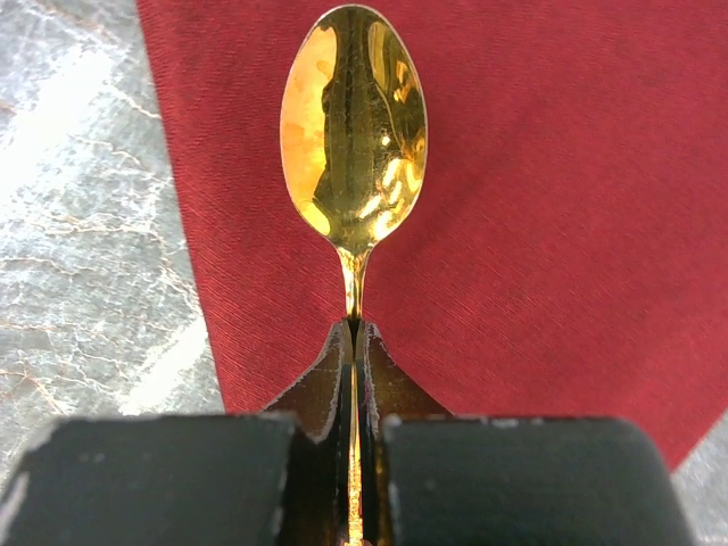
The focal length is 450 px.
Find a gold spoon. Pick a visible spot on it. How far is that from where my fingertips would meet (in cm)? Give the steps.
Where the fingertips would meet: at (356, 336), depth ≈ 14.9 cm
Gold spoon: at (353, 113), depth ≈ 11.4 cm
Forward = object depth − fingertip depth = 11.4 − 14.9 = -3.5 cm
Right of the fingertips ≈ 0.0 cm
Down from the fingertips ≈ -6.2 cm
Straight-line distance = √(forward² + right² + down²) = √((-3.5)² + 0.0² + (-6.2)²) = 7.1 cm
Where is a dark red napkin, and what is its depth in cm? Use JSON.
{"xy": [552, 278], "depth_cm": 20.0}
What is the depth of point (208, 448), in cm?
3.3
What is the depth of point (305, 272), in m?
0.173
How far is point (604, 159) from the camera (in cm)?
19.0
